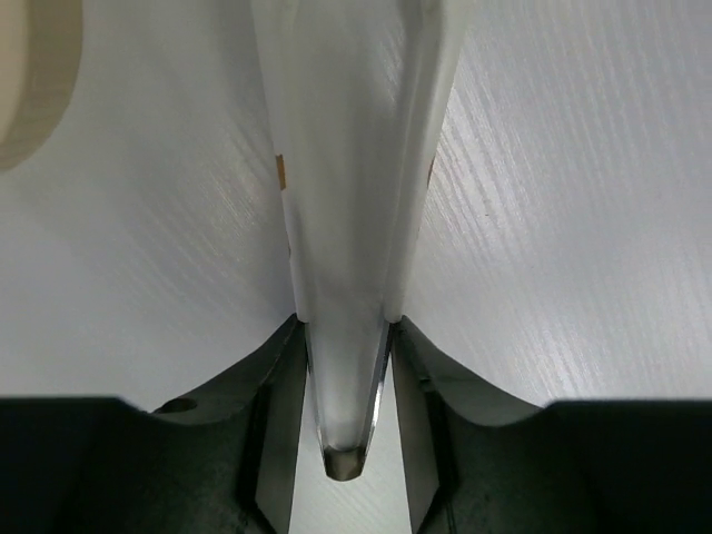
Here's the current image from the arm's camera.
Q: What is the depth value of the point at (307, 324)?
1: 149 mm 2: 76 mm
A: 1
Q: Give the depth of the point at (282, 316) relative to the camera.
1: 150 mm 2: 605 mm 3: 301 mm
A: 1
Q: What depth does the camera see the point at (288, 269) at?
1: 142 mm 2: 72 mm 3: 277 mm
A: 1
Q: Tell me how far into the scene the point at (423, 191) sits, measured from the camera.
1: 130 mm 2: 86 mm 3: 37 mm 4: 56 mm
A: 1
